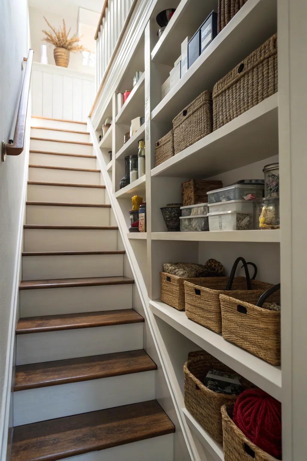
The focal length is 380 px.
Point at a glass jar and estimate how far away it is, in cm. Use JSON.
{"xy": [271, 179], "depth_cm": 144.4}
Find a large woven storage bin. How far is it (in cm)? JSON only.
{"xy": [246, 84], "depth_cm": 145.5}
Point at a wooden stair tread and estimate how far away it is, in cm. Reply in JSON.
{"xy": [81, 369], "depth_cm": 223.3}
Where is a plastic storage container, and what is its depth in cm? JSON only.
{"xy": [234, 192], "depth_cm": 156.2}
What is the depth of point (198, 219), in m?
1.922
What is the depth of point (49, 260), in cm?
290.3
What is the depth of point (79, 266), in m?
2.983
